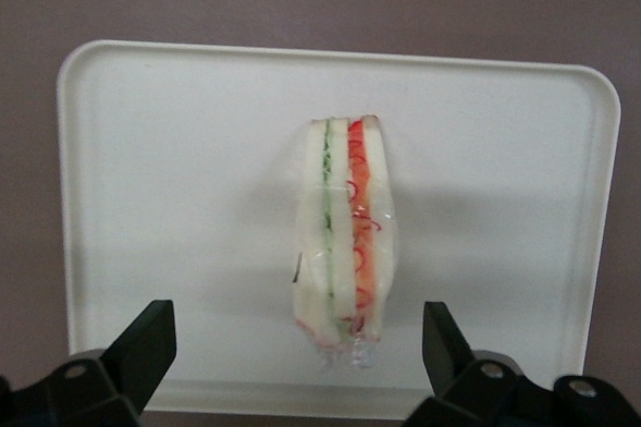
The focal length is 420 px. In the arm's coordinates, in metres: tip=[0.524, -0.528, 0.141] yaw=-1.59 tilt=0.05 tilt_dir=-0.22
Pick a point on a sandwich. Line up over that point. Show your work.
Sandwich: pixel (344, 231)
Spot straight below the gripper: (309, 253)
Gap right in the picture ~ 0.019 m
Gap up in the picture ~ 0.010 m
Picture right, in the arm's axes = (cos(yaw), sin(yaw)) = (cos(-1.59), sin(-1.59)) = (-0.019, -1.000)
Picture up, in the arm's axes = (-sin(yaw), cos(yaw)) = (1.000, -0.019)
Move = gap right * picture right + gap up * picture up = 0.019 * (-0.019, -1.000) + 0.010 * (1.000, -0.019) = (0.010, -0.019) m
New position = tip + move = (0.524, -0.528) + (0.010, -0.019) = (0.534, -0.547) m
Length of the move = sqrt(0.010**2 + (-0.019)**2) = 0.021 m
Lined up to begin with (within 0.02 m)? 0.021 >= 0.02, so no
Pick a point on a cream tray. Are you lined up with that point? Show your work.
Cream tray: pixel (145, 178)
Spot straight below the gripper: (309, 253)
Gap right in the picture ~ -0.119 m
Gap up in the picture ~ 0.034 m
Picture right, in the arm's axes = (cos(yaw), sin(yaw)) = (cos(-1.59), sin(-1.59)) = (-0.019, -1.000)
Picture up, in the arm's axes = (-sin(yaw), cos(yaw)) = (1.000, -0.019)
Move = gap right * picture right + gap up * picture up = -0.119 * (-0.019, -1.000) + 0.034 * (1.000, -0.019) = (0.036, 0.118) m
New position = tip + move = (0.524, -0.528) + (0.036, 0.118) = (0.560, -0.410) m
Length of the move = sqrt(0.036**2 + 0.118**2) = 0.123 m
Lined up (within 0.02 m)? 0.123 >= 0.02, so no
